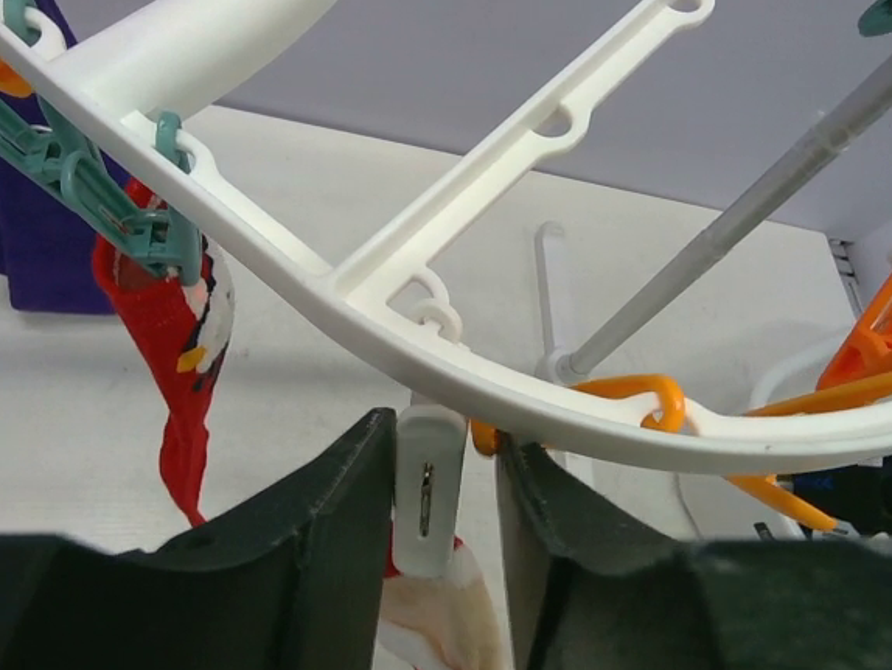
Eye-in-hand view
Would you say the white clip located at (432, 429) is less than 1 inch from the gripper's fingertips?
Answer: yes
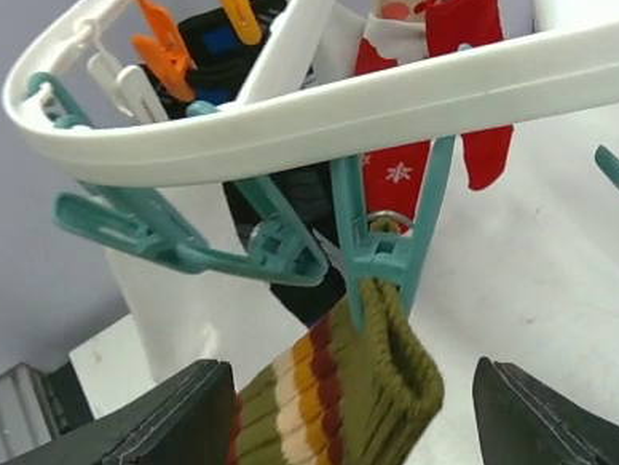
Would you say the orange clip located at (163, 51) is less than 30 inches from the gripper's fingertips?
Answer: yes
